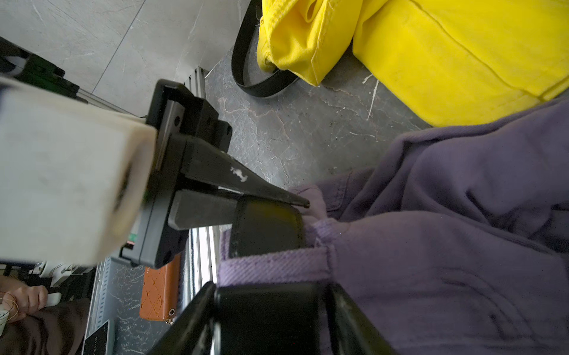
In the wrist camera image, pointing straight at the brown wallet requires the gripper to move down.
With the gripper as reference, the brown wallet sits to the left.
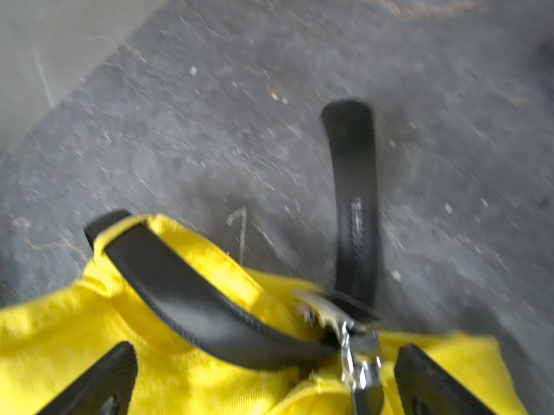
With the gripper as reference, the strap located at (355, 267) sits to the right.
